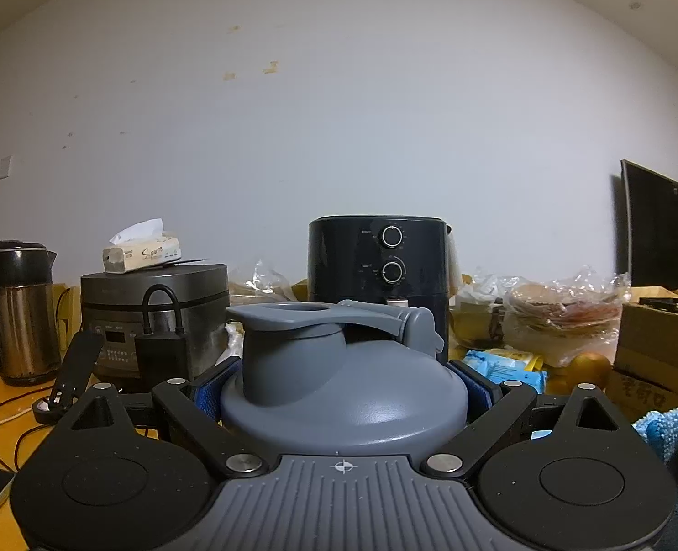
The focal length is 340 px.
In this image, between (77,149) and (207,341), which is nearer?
(207,341)

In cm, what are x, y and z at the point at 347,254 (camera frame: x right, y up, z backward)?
(1.3, 3.3, -54.3)

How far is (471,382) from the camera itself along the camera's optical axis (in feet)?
0.35

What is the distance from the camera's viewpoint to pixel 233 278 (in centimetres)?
80.0

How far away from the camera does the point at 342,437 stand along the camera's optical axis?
0.253 feet

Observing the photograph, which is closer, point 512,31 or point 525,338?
point 525,338

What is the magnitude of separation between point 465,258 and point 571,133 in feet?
2.36

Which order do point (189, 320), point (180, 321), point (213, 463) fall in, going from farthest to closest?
point (189, 320)
point (180, 321)
point (213, 463)

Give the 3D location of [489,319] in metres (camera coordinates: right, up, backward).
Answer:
(0.322, -0.093, -0.677)

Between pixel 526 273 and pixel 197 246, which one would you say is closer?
pixel 197 246

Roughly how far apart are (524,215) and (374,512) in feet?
3.86

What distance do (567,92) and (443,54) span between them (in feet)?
1.88

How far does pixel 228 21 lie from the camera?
0.90m

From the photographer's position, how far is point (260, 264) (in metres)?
0.82

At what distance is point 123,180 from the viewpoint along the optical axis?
910mm

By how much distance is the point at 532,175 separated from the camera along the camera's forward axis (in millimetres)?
1014

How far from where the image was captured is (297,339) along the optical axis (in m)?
0.09

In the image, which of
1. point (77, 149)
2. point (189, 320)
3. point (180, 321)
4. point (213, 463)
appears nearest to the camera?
point (213, 463)

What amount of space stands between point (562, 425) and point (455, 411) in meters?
0.03

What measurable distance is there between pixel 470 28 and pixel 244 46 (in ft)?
2.72

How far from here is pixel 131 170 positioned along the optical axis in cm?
91.0

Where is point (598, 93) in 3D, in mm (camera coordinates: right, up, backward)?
(1152, 825, -1019)

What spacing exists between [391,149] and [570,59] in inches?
40.41
